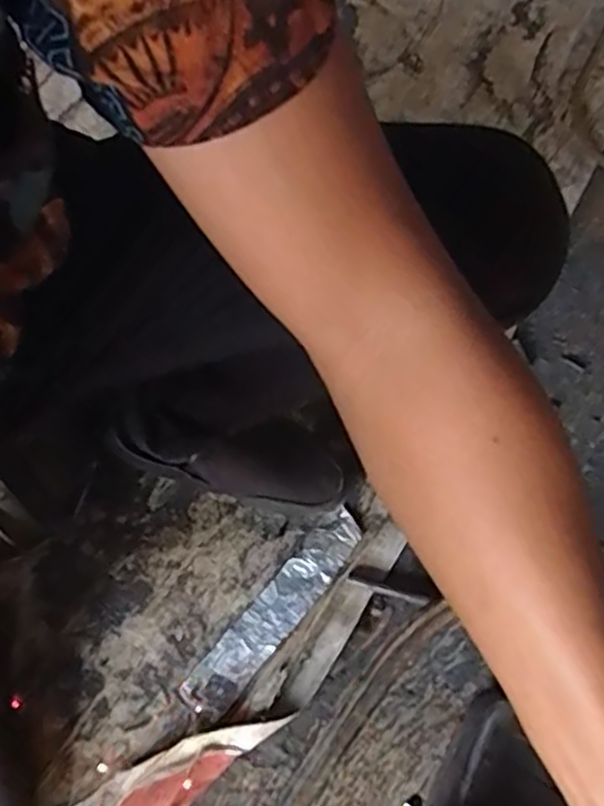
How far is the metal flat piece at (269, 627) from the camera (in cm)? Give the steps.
Opposite edges: (355, 519), (191, 711)
Real size ≈ 25.4 cm
Size in pixels = √((355 − 191)² + (711 − 519)²) = 253 px
Focal length ≈ 700 px
Distance = focal length × real size ÷ size in pixels = 700 × 25.4 ÷ 253 = 70.3 cm
